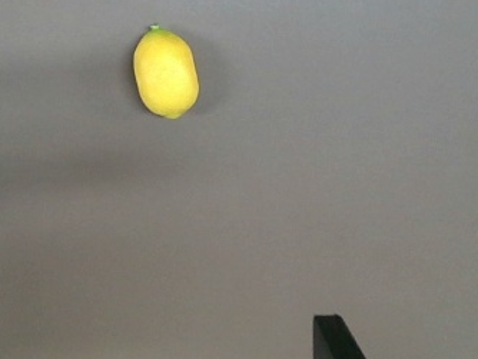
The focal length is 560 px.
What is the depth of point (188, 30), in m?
0.568
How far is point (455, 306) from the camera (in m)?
0.649
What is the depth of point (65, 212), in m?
0.616
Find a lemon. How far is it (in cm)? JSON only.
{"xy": [163, 59], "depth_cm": 52.4}
